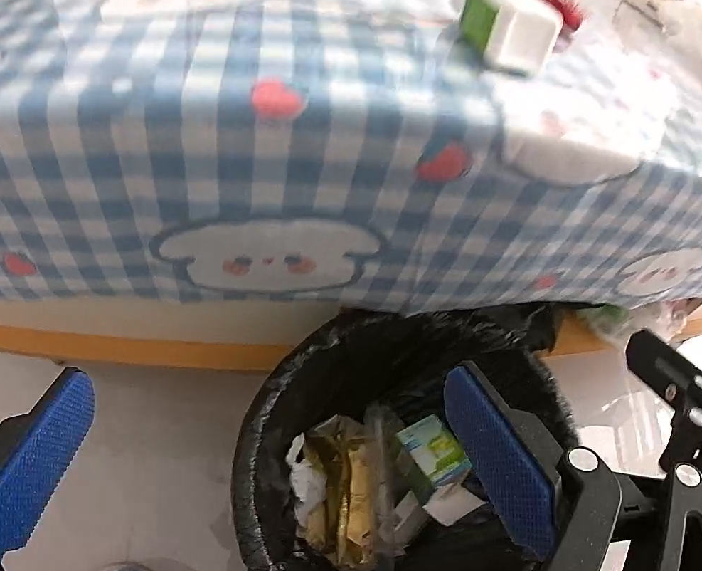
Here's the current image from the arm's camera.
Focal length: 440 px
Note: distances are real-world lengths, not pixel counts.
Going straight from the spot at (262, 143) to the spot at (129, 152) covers 57 millimeters.
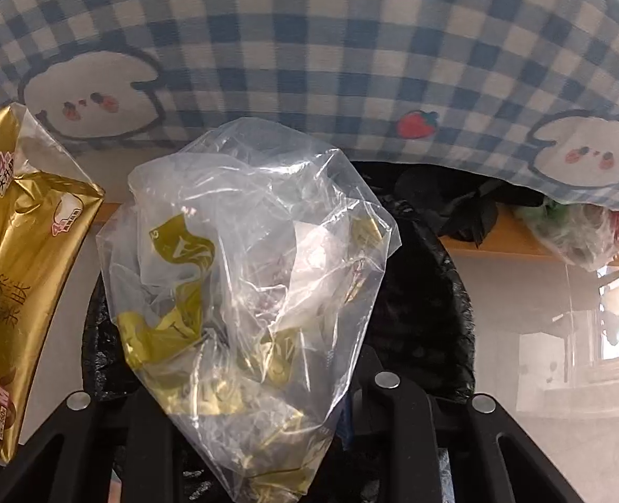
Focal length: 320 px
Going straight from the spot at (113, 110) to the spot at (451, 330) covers 263 millimeters.
